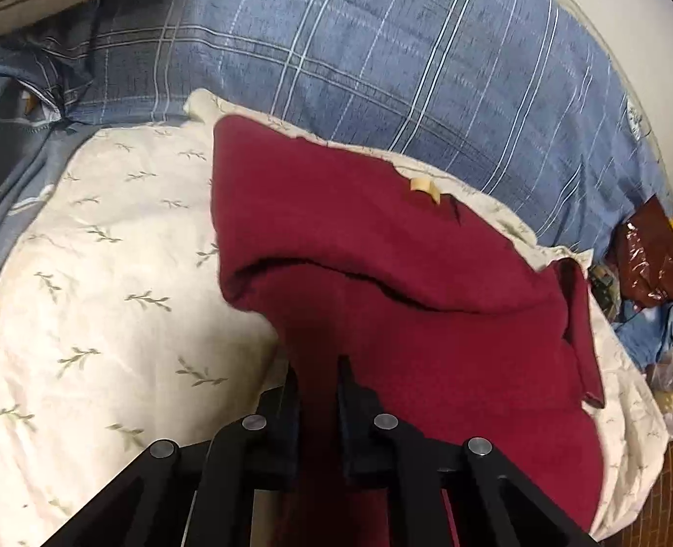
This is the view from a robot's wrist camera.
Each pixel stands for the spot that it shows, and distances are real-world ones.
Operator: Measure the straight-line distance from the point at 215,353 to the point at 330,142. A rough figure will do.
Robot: My estimate is 30 centimetres.
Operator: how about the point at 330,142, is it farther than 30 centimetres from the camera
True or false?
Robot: true
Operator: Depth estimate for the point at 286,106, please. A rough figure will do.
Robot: The depth is 32 centimetres.
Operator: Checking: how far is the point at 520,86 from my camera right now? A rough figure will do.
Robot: 34 centimetres or so.
